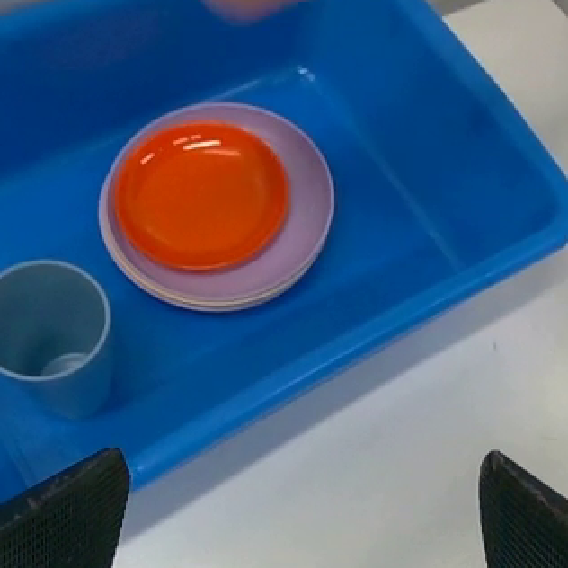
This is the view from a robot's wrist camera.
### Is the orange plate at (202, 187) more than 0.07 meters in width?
Yep.

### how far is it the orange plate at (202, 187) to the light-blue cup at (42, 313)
About 0.193 meters.

